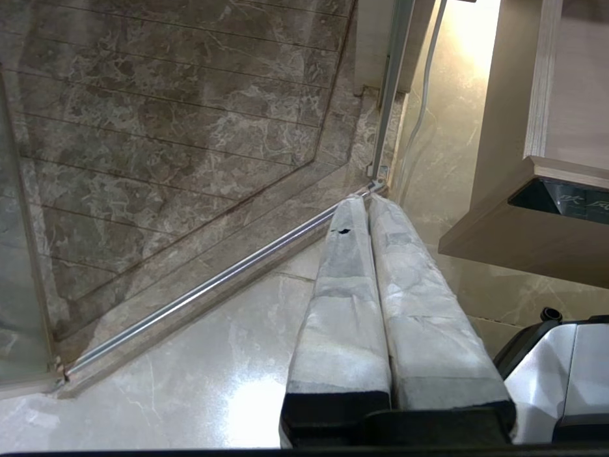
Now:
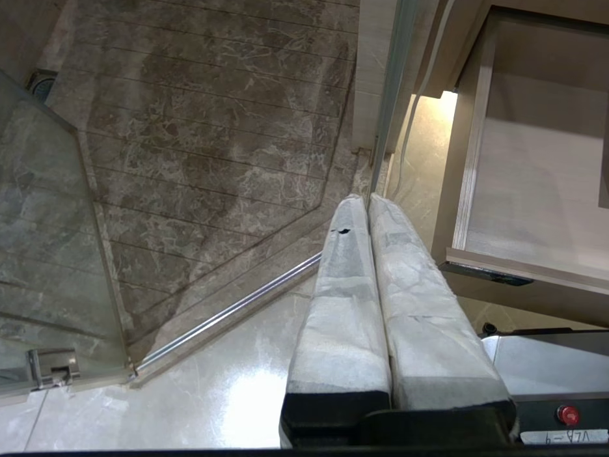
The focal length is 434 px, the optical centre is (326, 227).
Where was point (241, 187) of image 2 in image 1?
[212, 137]
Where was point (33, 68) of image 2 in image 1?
out of view
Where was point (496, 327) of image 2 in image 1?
[560, 314]
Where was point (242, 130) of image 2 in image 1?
[215, 68]
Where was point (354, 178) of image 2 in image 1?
[357, 124]
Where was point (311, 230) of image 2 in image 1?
[301, 191]
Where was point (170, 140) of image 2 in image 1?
[124, 81]
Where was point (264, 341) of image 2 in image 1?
[240, 335]
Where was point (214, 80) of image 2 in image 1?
[181, 9]
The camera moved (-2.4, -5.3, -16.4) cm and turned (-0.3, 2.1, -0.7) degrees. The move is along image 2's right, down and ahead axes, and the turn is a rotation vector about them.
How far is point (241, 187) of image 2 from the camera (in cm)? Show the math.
In image 1: (212, 137)
Lens distortion: small
Without the rotation = (212, 137) rotated by (0.3, -2.1, 0.7) degrees = (196, 132)
Parallax in y = 132 - 187 = -55 px
Pixels from centre = 132 - 227 = -95 px
Depth = (focal length * move down - pixels from centre * move ahead) / parallax = (434 * (-5.3) - (-95) * (-16.4)) / (-55) = (-2300.2 - 1558) / (-55) = -3858.2 / (-55) = 70.1 cm
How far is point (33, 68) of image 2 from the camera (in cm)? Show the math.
In image 1: out of view, so can't triangulate
Depth ~ 74.6 cm
